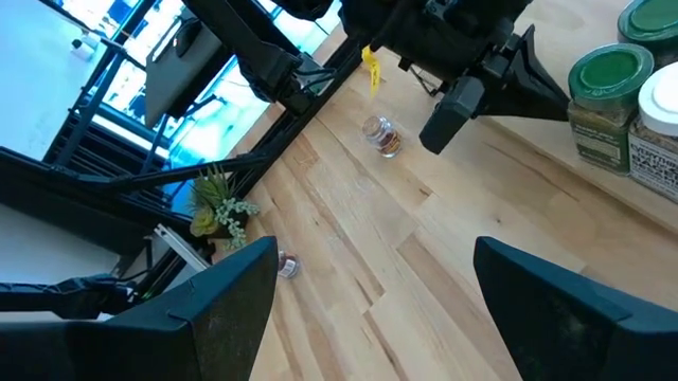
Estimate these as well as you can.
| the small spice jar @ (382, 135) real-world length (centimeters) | 6.7 |
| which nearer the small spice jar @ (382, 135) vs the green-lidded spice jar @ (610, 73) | green-lidded spice jar |
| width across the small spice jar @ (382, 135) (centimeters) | 3.8 |
